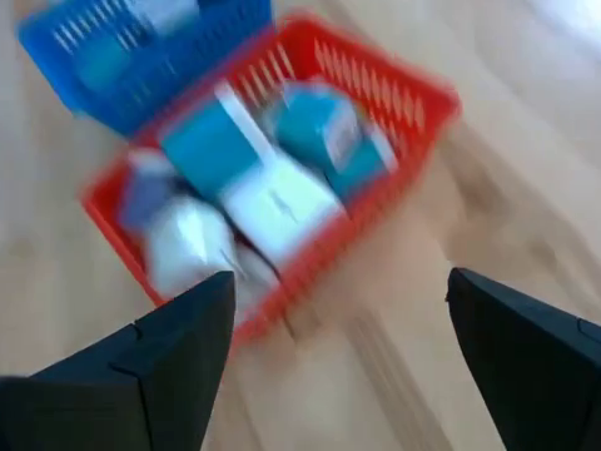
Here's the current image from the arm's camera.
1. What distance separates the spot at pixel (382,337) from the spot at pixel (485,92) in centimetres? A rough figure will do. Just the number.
16
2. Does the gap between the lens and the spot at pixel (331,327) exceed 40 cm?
No.
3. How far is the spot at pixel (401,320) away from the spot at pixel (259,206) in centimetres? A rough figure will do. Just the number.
9
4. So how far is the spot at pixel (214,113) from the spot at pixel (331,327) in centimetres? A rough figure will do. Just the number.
12
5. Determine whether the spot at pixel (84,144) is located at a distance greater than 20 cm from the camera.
Yes.
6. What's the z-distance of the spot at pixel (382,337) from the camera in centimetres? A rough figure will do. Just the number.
20
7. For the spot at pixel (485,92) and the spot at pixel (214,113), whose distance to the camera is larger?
spot at pixel (485,92)
